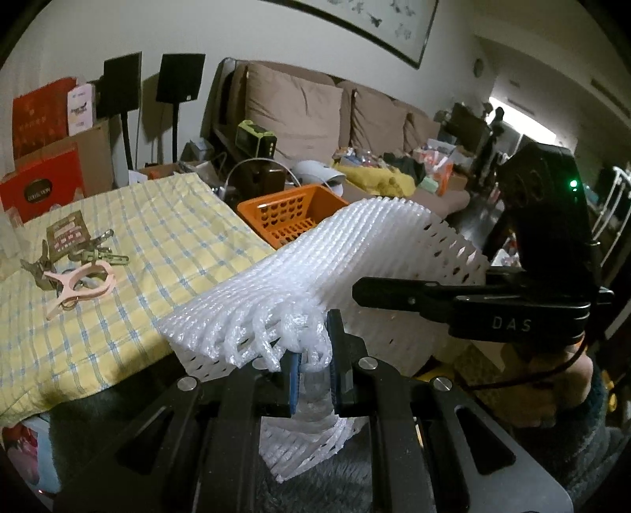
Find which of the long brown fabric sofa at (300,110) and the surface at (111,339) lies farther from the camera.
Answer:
The long brown fabric sofa at (300,110).
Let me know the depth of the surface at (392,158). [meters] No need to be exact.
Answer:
1.32 m.
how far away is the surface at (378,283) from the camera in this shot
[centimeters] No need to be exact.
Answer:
14 cm.
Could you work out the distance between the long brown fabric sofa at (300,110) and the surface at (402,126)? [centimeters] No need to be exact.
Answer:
92 cm.
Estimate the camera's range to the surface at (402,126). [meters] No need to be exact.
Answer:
1.50 m.
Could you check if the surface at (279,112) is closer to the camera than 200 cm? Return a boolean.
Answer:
True
